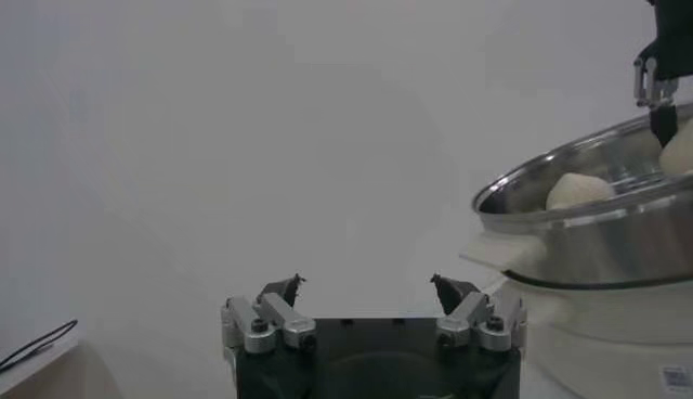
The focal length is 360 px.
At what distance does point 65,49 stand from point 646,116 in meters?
0.809

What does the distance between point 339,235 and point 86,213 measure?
0.415 meters

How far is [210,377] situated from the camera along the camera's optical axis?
2.067 feet

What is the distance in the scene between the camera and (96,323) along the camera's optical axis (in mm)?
590

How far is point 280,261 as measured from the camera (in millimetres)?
628

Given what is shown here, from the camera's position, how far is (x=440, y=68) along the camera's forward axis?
629 mm

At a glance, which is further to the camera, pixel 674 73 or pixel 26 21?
pixel 26 21

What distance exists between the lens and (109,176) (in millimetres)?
568

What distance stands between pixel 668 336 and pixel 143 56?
0.711m

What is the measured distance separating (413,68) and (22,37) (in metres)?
0.604

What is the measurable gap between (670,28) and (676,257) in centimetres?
24.3

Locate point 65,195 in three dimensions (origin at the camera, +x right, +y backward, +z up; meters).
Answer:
(-0.450, -0.561, 0.008)

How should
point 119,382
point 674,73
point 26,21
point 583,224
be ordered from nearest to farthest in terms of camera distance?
point 583,224, point 674,73, point 26,21, point 119,382

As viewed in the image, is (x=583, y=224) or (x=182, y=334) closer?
(x=583, y=224)

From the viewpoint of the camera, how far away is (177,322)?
611mm

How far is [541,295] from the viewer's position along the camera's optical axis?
0.317 metres

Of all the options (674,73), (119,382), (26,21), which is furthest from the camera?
(119,382)

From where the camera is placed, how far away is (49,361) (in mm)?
554

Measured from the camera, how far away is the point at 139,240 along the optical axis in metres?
0.587

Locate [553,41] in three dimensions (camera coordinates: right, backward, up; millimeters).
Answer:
(375, -643, 290)

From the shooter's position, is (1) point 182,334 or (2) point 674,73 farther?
(1) point 182,334

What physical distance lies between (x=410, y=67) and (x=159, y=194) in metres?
0.477

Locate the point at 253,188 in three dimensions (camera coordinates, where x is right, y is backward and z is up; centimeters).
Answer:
(-16.0, -60.6, 2.2)
